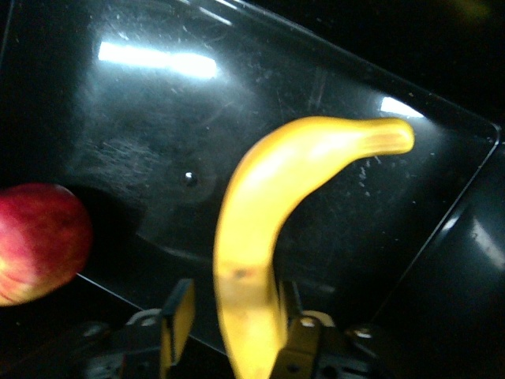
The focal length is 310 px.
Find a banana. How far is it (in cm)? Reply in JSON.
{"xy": [298, 157], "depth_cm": 14.2}
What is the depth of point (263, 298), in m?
0.16
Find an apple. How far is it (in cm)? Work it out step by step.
Pixel: (46, 230)
Opposite edges: (46, 183), (46, 294)
Span in the image = 294 - 183 = 111 px
True span: about 6.5 cm
Distance from the camera = focal length * true span / span in the image = 310 * 6.5 / 111 = 18.2 cm
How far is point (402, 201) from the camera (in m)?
0.18
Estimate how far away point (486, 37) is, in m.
0.11
